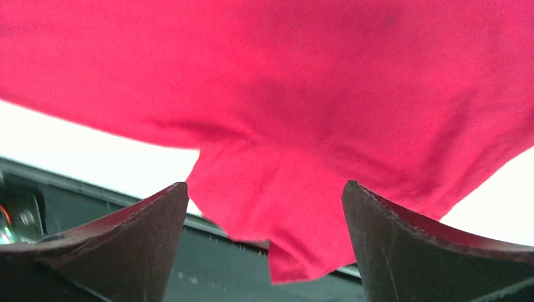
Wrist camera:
Q1. Compared with the jaws, is the red cloth at (321,94) on the left or the right? Tell me briefly.
A1. To center on the red cloth at (321,94), the arm must translate right.

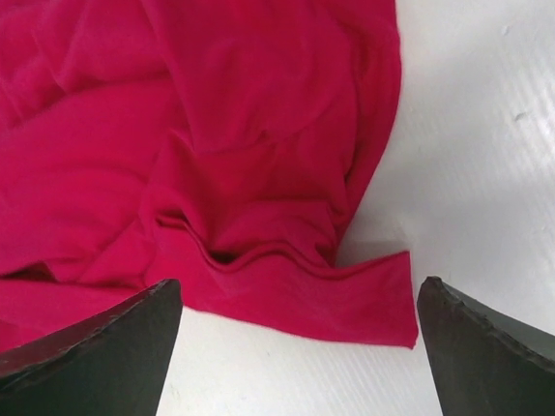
Q2. Compared with the jaws, is the red cloth at (167,126) on the left or the right? Tell me briefly.
A2. To center on the red cloth at (167,126), the arm must translate left.

